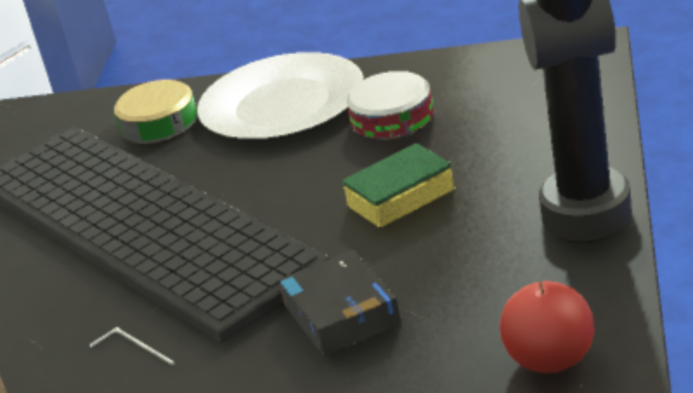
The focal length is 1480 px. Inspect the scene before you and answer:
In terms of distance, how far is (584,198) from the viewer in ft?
4.157

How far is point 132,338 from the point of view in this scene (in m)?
1.271

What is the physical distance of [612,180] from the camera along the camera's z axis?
4.218 feet

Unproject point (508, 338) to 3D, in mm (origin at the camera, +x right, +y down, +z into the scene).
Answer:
(122, 107, 1121)

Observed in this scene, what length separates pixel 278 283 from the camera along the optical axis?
128.1cm

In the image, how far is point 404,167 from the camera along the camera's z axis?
137.5cm

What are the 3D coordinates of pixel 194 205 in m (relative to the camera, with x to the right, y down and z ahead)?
(-0.145, 0.008, 1.411)

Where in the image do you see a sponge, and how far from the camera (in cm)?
(399, 184), 135.2 cm

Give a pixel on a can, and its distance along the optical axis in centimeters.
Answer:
(156,111), 154.8 centimeters

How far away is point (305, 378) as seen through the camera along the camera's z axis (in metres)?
1.188

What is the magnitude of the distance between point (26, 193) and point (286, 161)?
0.265 meters

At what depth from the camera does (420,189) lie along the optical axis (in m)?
1.358

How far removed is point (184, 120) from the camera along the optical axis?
5.124 feet

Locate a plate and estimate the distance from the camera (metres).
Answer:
(279,96), 1.594 metres
